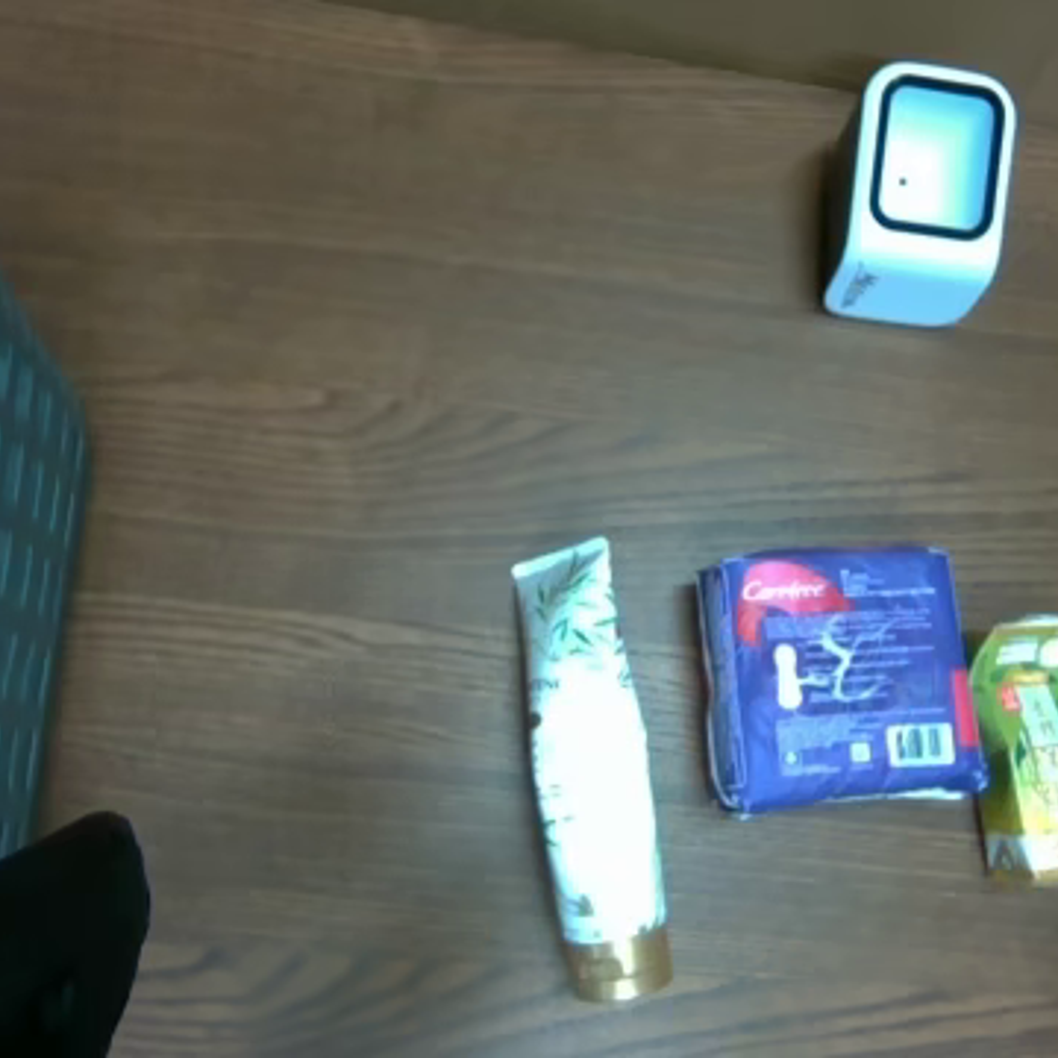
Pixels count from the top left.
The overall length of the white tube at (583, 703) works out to 20.9 cm.
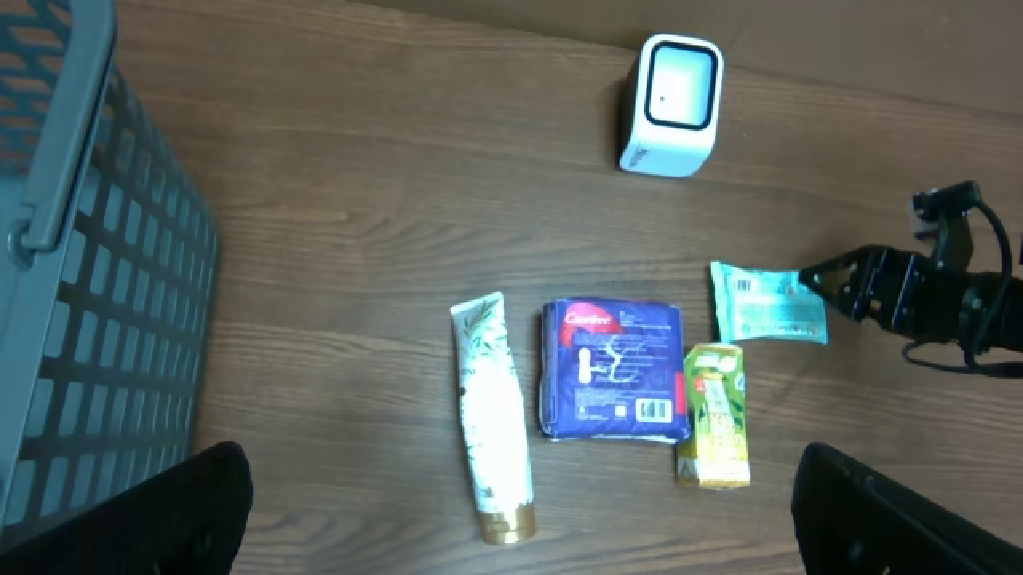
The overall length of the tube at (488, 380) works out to 20.8 cm.
